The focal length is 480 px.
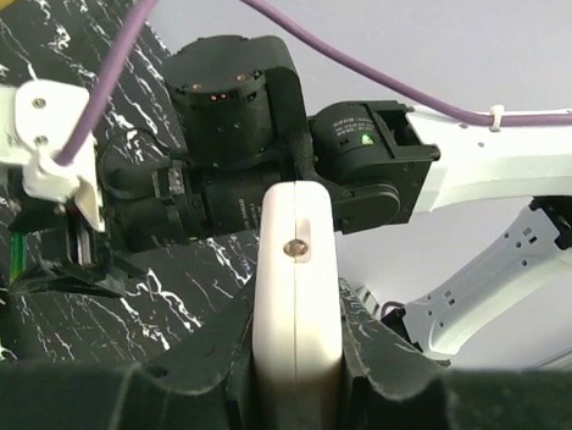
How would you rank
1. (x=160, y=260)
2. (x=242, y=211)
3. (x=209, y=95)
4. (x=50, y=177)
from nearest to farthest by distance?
(x=50, y=177) < (x=209, y=95) < (x=242, y=211) < (x=160, y=260)

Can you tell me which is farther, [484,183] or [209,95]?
[484,183]

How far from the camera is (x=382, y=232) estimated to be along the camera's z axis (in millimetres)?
865

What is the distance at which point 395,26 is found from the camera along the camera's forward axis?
787mm

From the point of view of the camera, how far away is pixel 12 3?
0.579 metres

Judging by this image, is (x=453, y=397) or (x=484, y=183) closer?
(x=453, y=397)

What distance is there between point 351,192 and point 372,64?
59.2 cm

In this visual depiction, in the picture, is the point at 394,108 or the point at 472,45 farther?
the point at 472,45

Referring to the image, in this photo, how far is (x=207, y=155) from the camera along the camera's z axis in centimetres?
27.1

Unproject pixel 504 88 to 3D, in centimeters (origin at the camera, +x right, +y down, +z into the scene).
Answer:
(35.0, -20.3, 74.9)

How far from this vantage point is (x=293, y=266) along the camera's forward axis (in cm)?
9.6

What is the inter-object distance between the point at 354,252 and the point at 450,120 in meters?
0.587

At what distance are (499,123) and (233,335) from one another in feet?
0.938

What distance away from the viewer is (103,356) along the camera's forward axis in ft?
1.262

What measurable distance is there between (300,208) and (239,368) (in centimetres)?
4.2

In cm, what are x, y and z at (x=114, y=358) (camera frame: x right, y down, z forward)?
(-14.0, 11.7, 39.0)

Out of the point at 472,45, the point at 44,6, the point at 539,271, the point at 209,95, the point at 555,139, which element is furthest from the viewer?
the point at 472,45

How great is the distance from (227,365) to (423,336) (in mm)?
474

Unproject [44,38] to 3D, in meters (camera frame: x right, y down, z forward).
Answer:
(-0.291, -0.213, 0.585)

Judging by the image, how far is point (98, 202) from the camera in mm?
258

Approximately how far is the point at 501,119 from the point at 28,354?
0.370 metres

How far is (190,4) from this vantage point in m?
0.902

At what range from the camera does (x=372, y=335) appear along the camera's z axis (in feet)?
0.310
